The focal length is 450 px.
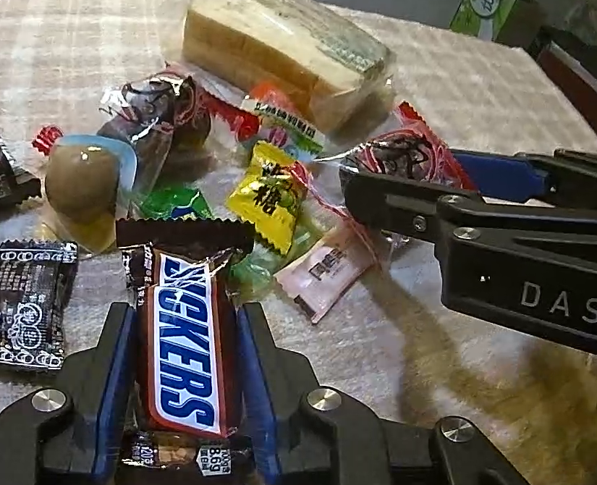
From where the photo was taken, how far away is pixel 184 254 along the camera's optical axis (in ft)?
0.423

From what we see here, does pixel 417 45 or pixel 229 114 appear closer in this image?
pixel 229 114

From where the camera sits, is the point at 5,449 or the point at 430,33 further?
the point at 430,33

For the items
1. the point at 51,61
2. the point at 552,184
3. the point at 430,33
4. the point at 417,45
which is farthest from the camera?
the point at 430,33

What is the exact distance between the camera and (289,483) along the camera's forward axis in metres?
0.071

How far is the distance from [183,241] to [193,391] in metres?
0.048

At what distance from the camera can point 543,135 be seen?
0.325 meters

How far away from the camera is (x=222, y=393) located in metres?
0.104

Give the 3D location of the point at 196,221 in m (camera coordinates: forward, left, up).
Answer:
(0.133, 0.031, 0.006)

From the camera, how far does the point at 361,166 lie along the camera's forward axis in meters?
0.172

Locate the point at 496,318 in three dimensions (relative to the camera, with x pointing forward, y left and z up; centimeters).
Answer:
(9.5, -4.7, -1.8)

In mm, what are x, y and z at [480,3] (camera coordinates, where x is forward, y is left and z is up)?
(788, -412, 472)

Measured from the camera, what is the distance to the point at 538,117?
1.133ft

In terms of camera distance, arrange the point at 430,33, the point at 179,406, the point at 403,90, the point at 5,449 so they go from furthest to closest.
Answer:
the point at 430,33 → the point at 403,90 → the point at 179,406 → the point at 5,449

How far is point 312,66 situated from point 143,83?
0.086 meters

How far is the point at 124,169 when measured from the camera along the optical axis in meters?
0.135

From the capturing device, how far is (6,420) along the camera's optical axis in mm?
63

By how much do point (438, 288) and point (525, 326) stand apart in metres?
0.093

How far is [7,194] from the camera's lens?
0.422ft

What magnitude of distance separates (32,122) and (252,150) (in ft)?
0.317

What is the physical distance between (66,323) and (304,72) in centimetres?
15.0

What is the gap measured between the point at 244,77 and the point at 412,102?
118 millimetres

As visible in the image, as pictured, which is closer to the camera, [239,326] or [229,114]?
[239,326]
